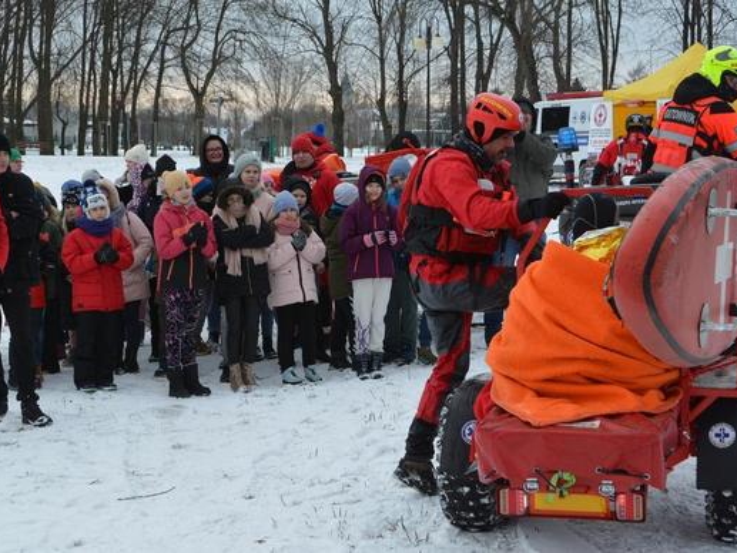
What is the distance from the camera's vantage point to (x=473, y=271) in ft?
14.9

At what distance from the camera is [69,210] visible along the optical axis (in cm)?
850

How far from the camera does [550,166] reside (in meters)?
7.47

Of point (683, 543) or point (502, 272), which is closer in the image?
point (683, 543)

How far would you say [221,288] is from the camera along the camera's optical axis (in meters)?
7.73

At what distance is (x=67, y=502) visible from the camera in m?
4.95

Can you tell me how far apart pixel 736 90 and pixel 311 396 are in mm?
3686

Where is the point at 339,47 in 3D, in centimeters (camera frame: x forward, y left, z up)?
(4051, 121, 975)

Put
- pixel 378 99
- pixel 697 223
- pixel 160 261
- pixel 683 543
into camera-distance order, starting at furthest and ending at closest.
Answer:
1. pixel 378 99
2. pixel 160 261
3. pixel 683 543
4. pixel 697 223

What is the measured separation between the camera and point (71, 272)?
7.59 meters

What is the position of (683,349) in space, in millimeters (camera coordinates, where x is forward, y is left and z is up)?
(3218, -1070, -249)

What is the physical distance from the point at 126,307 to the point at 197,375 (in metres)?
1.17

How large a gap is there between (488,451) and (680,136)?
3428 millimetres

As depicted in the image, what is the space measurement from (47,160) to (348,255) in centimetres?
2614

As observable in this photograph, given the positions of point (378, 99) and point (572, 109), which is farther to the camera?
point (378, 99)

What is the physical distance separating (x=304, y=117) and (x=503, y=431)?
69125 millimetres

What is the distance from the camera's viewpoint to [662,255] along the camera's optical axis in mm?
3018

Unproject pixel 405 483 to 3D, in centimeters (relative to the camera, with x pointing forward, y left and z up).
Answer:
(478, -19, -104)

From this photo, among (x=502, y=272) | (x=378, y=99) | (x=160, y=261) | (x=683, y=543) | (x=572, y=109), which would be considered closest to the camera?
(x=683, y=543)

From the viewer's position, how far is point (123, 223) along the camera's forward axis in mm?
8182

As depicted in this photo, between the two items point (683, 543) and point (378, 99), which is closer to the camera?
point (683, 543)

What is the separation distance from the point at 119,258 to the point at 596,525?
4764 mm

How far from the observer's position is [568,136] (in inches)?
760
